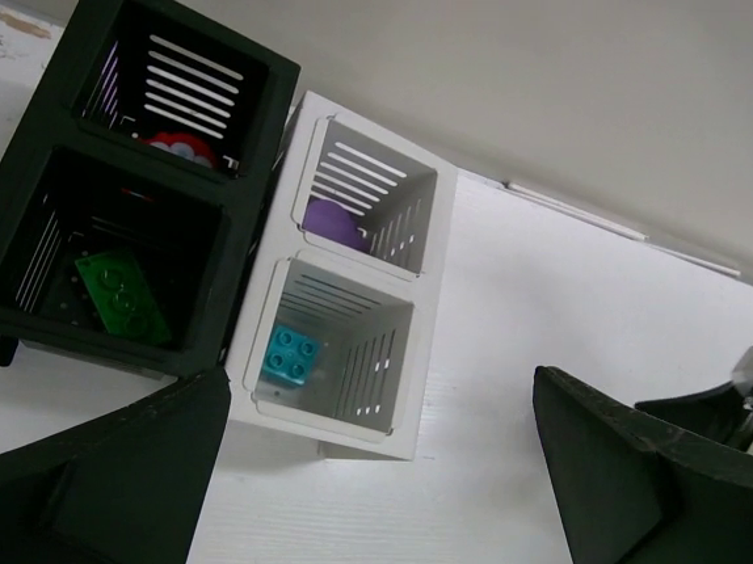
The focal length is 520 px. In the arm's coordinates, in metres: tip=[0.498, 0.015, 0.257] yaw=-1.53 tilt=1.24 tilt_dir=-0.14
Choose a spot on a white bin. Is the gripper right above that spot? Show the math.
White bin: at (365, 304)
Spot straight below the gripper: (276, 418)
Error right in the picture ≈ 0.055 m
Error up in the picture ≈ 0.073 m
Picture right, in the arm's axes = (cos(yaw), sin(yaw)) = (cos(-1.53), sin(-1.53)) = (0.041, -0.999)
Picture up, in the arm's axes = (-sin(yaw), cos(yaw)) = (0.999, 0.041)
Move = error right × picture right + error up × picture up = 0.055 × (0.041, -0.999) + 0.073 × (0.999, 0.041) = (0.075, -0.052) m
Target = tip + move = (0.498, 0.015) + (0.075, -0.052) = (0.573, -0.037) m
Length of the move = √(0.075² + (-0.052)²) = 0.091 m
Lined up (within 0.02 m)? 0.091 ≥ 0.02, so no
